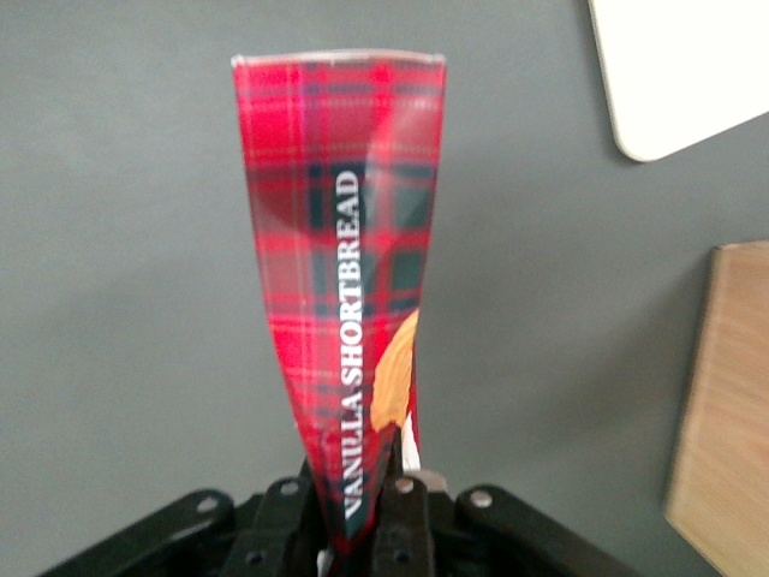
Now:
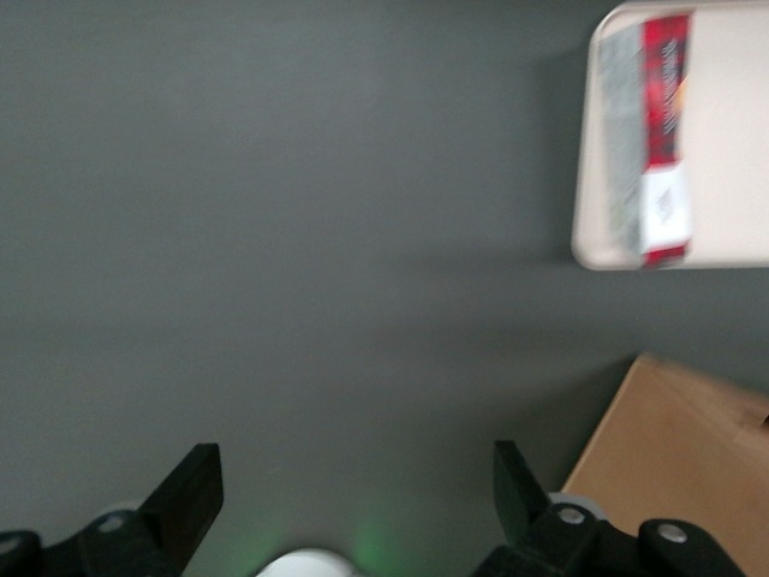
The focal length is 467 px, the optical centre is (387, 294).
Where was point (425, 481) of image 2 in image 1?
[535, 484]
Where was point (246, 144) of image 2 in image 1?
[181, 172]
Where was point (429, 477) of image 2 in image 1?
[537, 478]
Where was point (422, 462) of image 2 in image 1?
[524, 465]
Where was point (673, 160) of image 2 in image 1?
out of view
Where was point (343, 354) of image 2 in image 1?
hidden
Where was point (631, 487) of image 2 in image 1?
out of view
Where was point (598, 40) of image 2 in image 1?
out of view
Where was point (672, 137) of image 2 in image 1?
out of view
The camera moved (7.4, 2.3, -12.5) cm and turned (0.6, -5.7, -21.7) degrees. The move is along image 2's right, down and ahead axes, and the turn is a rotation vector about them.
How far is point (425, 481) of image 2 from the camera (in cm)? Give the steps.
Match in image 1: (535, 484)
Lens distortion: small
Corrected for the turn = (535, 484) rotated by (-0.6, 5.7, 21.7) degrees = (502, 547)
Shift in x = 502 − 425 = 77 px
Pixels from centre = 502 − 387 = 115 px
Depth = (focal length × move right − pixels from centre × move ahead) / shift = (467 × 7.4 − 115 × (-12.5)) / 77 = (3455.8 − (-1437.5)) / 77 = 4893.3 / 77 = 63.5 cm
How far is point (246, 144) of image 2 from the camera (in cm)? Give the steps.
Match in image 1: (181, 172)
Lens distortion: small
Corrected for the turn = (181, 172) rotated by (-0.6, 5.7, 21.7) degrees = (290, 124)
Shift in x = 290 − 246 = 44 px
Pixels from centre = 290 − 387 = -97 px
Depth = (focal length × move right − pixels from centre × move ahead) / shift = (467 × 7.4 − (-97) × (-12.5)) / 44 = (3455.8 − 1212.5) / 44 = 2243.3 / 44 = 51.0 cm
